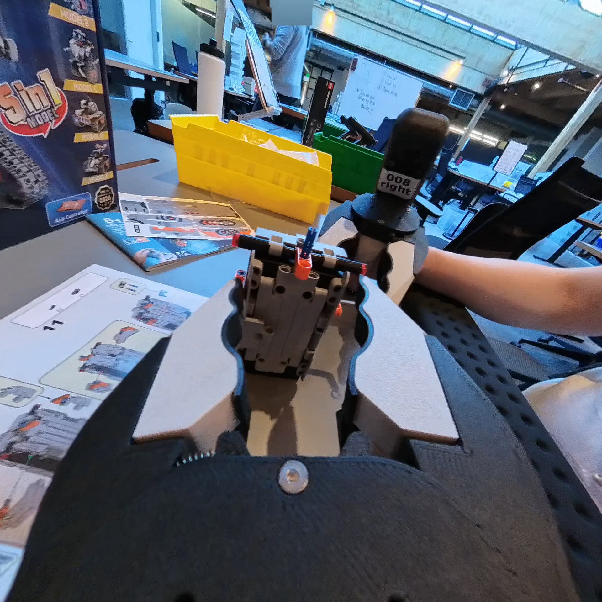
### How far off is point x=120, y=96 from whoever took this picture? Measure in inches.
158.8 in

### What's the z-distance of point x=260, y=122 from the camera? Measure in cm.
148.6 cm

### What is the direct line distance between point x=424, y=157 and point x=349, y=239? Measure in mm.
93 mm

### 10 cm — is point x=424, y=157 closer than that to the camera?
no

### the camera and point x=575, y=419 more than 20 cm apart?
yes

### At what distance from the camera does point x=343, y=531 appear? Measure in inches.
1.7 in

